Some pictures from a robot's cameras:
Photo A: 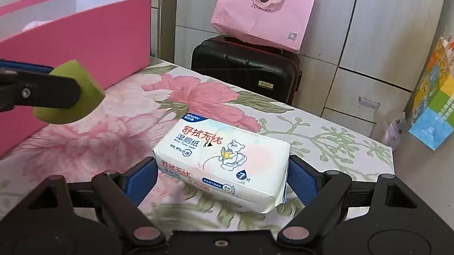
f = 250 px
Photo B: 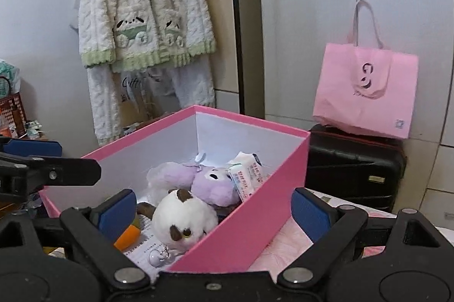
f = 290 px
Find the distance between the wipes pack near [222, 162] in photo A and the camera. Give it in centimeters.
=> Depth: 12.9 cm.
